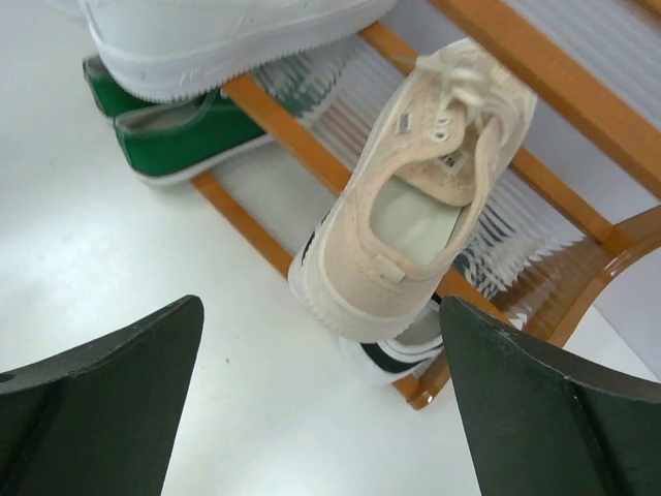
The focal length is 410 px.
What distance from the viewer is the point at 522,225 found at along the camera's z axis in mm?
382

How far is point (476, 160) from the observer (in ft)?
0.731

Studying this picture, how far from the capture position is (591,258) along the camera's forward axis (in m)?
0.297

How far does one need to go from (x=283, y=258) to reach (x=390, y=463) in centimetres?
22.2

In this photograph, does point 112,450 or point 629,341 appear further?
point 629,341

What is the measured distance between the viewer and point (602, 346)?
0.456m

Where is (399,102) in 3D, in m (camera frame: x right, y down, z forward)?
(0.042, -0.091, 0.248)

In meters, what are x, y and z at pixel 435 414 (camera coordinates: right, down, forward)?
(0.105, 0.164, 0.404)

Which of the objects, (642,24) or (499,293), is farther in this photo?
(499,293)

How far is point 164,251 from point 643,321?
509mm

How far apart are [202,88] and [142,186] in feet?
0.599

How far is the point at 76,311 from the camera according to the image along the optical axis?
14.98 inches

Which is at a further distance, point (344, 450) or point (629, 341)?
point (629, 341)

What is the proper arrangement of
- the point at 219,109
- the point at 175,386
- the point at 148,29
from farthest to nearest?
the point at 219,109 → the point at 148,29 → the point at 175,386

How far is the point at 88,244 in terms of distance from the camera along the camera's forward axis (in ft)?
1.314

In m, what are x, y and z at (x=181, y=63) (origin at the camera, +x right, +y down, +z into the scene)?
(-0.097, -0.122, 0.260)

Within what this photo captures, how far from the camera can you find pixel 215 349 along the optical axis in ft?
1.279

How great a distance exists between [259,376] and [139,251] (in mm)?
174

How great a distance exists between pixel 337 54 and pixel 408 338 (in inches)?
11.93

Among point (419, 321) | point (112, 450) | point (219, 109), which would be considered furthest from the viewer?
point (219, 109)

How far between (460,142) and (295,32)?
156mm

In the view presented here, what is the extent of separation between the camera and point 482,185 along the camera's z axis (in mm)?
214

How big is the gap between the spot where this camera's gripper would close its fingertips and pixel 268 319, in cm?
26.8

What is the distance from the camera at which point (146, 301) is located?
15.48 inches

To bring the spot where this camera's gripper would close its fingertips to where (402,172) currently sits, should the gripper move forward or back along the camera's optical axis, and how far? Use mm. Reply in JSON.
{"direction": "forward", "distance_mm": 80}

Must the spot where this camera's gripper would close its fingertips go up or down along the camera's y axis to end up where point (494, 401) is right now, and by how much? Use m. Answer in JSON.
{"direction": "down", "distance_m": 0.018}

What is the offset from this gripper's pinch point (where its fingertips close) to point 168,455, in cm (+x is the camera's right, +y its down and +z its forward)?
(-4.4, 4.0, -3.1)
